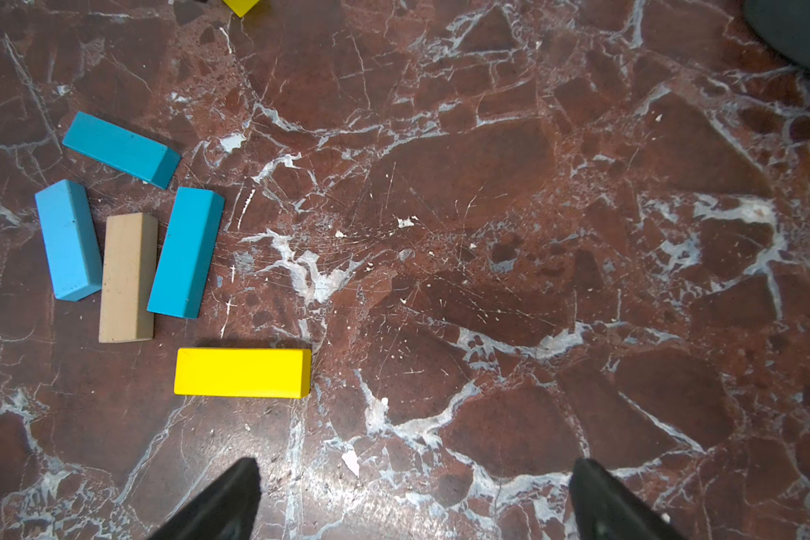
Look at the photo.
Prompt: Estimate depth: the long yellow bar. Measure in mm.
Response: I'd say 220 mm.

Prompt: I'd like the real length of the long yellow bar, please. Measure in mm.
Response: Roughly 96 mm at its longest.

